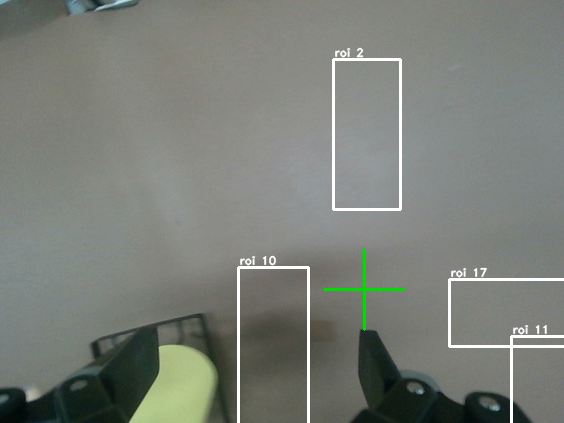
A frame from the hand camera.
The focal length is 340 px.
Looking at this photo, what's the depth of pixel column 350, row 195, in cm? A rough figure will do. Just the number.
38
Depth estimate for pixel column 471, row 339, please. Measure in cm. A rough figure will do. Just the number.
37
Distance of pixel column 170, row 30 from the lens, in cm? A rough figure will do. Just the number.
40
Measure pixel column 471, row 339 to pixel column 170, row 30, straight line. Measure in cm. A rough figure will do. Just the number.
49
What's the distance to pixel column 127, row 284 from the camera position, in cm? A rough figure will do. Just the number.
40
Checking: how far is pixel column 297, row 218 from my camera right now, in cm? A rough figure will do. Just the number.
38
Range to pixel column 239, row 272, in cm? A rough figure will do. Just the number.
39
